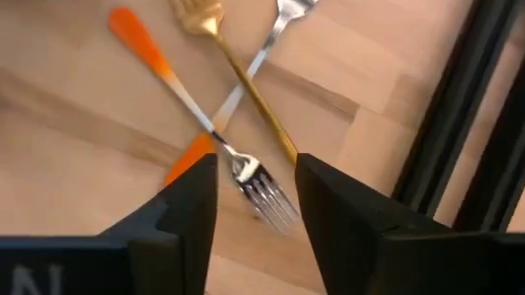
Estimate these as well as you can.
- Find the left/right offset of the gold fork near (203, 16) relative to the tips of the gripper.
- 30 mm left, more or less.
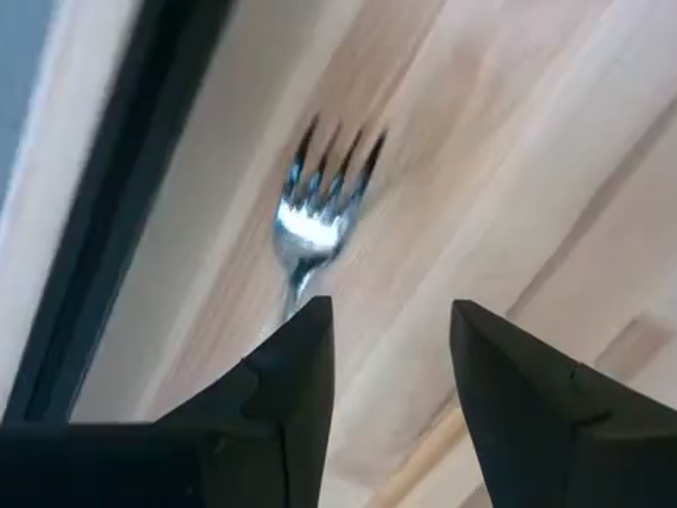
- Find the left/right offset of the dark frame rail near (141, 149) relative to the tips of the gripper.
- 69 mm left, more or less.
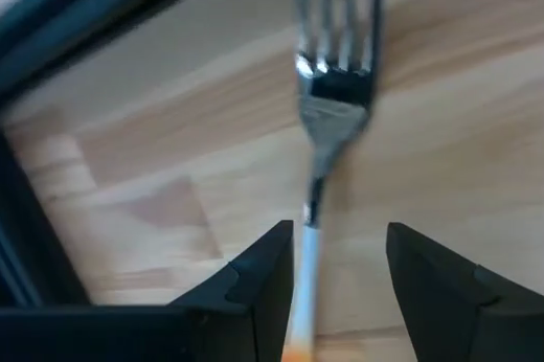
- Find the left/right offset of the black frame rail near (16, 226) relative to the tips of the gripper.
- 158 mm left, more or less.
